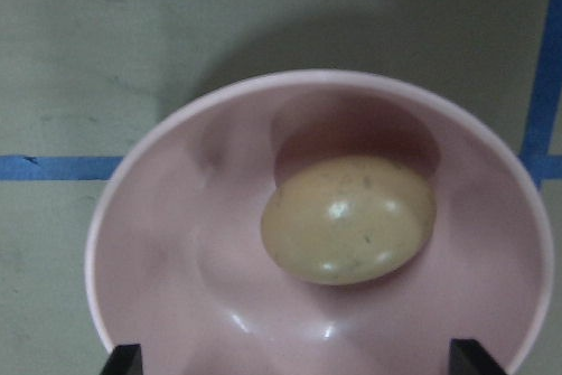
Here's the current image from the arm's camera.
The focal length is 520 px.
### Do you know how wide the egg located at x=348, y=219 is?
5.8 centimeters.

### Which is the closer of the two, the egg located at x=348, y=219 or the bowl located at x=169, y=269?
The egg.

